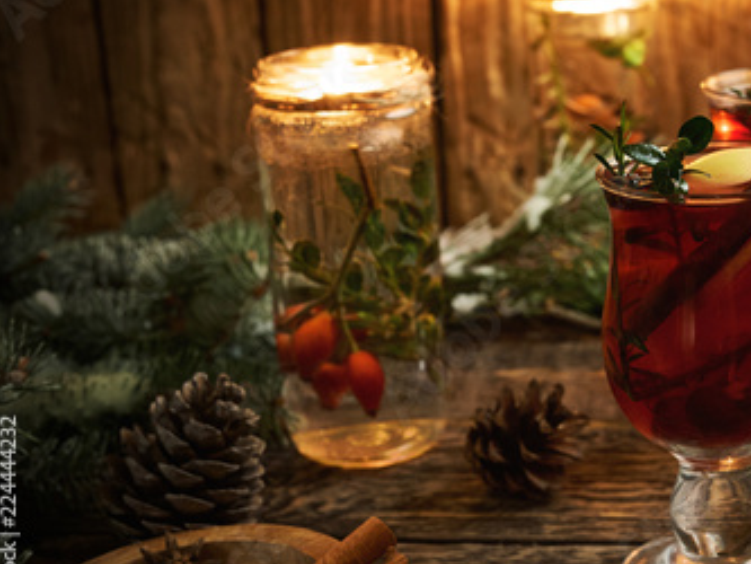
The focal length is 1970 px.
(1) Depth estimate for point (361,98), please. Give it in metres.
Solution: Approx. 0.731 metres
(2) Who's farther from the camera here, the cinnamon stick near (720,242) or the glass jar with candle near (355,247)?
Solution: The glass jar with candle
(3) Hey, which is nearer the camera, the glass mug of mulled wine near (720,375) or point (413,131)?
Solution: The glass mug of mulled wine near (720,375)
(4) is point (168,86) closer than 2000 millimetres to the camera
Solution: Yes
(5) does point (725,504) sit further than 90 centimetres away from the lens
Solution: No
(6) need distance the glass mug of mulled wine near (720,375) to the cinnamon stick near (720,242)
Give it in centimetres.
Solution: Approx. 4.2 centimetres
